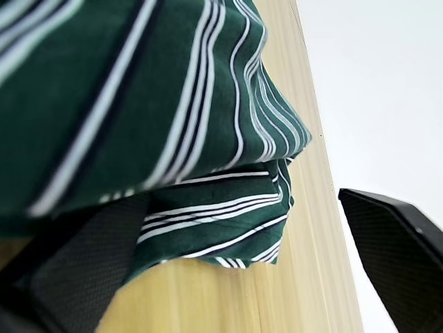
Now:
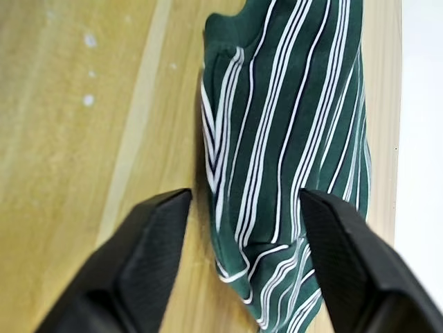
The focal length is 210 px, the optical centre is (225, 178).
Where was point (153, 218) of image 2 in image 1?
on the gripper
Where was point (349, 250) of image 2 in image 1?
on the gripper
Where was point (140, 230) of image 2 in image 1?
on the gripper
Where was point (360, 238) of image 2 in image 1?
on the gripper
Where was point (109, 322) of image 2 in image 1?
on the gripper
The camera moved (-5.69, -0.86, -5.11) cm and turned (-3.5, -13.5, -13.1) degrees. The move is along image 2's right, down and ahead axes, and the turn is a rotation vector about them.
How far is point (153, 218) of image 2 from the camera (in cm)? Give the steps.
Match in image 1: it moves with the camera, so can't triangulate
Estimated depth ≈ 6.7 cm
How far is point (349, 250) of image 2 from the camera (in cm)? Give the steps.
Match in image 1: it moves with the camera, so can't triangulate
Estimated depth ≈ 6.2 cm
